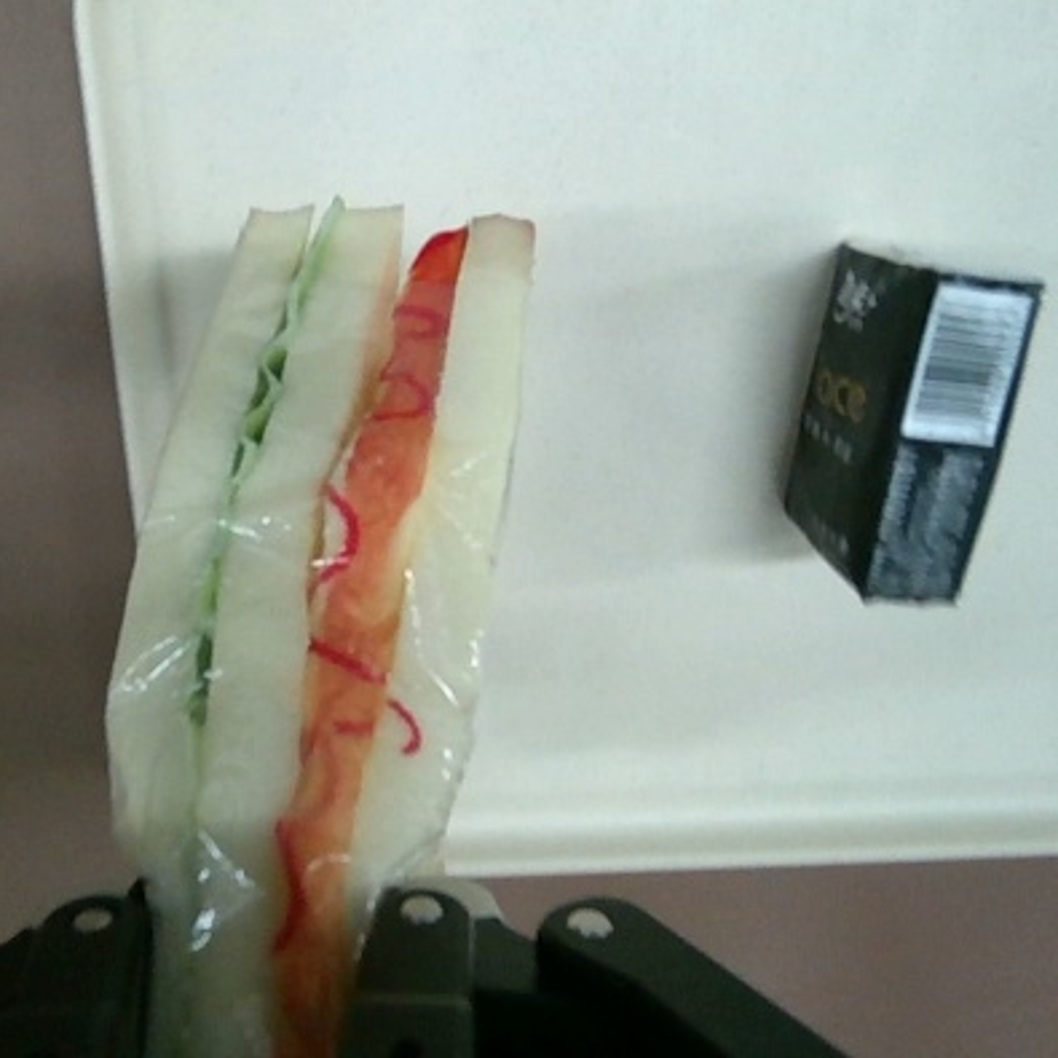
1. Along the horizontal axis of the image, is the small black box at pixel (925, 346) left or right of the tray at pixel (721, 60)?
Right
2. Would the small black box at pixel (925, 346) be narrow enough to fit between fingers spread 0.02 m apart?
No
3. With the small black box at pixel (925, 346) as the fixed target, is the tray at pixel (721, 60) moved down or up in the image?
Down
